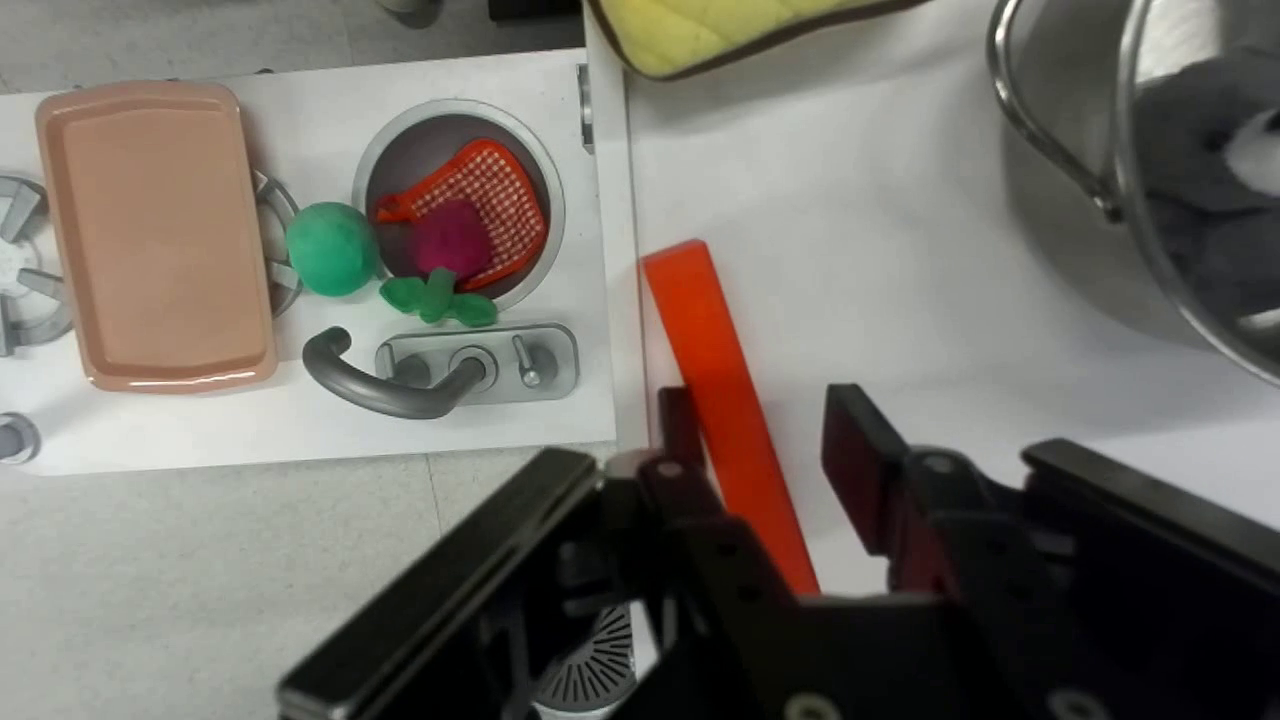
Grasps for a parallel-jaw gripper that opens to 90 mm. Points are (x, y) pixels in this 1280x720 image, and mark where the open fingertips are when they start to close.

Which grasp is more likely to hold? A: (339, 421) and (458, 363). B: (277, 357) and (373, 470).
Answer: A

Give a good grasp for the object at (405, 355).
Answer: [[383, 438], [389, 330]]

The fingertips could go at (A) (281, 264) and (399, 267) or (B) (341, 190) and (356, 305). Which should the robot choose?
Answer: A

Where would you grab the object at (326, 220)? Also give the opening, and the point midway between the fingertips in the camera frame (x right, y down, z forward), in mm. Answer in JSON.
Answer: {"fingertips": [[298, 288], [374, 203]], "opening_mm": 86, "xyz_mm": [-222, -83, 540]}

